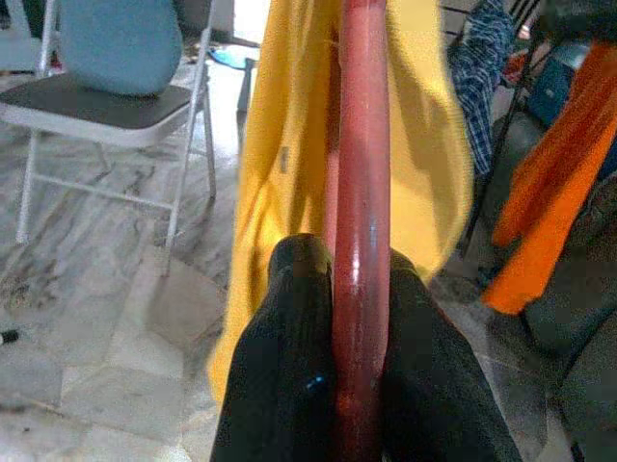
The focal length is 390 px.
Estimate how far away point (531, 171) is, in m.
0.80
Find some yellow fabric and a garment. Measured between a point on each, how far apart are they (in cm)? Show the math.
Yellow fabric: at (422, 204), depth ≈ 13.2 cm
Garment: at (569, 182), depth ≈ 73.5 cm
Offset in the image plane ≈ 45.8 cm
Depth offset = 73.5 - 13.2 = 60.3 cm
Total distance = √(offset in the image plane² + depth offset²) = √(45.8² + 60.3²) = 75.7 cm
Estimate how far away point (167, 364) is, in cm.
83.8
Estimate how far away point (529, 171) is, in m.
0.80
